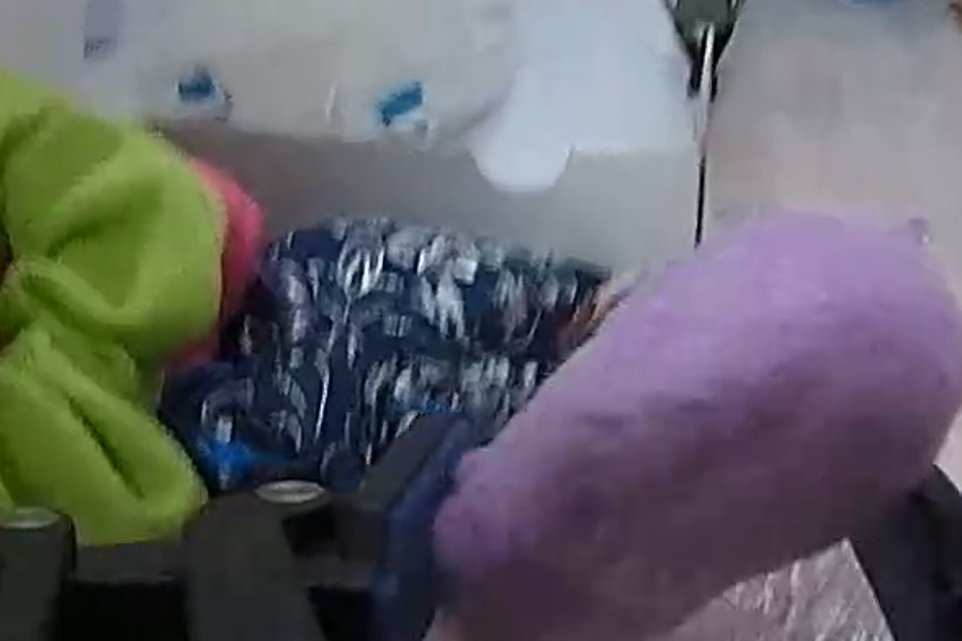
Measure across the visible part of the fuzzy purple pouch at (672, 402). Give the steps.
Physical size ≈ 2.7 cm
Edges: (622, 305), (760, 571)
Size in the image = sqrt((760 - 622)^2 + (571 - 305)^2) = 300 px
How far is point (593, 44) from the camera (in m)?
0.38
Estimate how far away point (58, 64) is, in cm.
32.2
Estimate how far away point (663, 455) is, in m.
0.10
